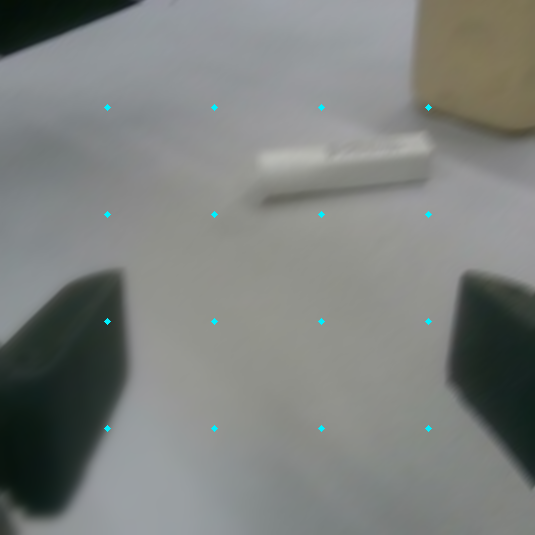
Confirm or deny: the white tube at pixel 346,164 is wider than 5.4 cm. no
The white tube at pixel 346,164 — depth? 24.5 cm
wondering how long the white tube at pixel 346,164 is 8.6 cm
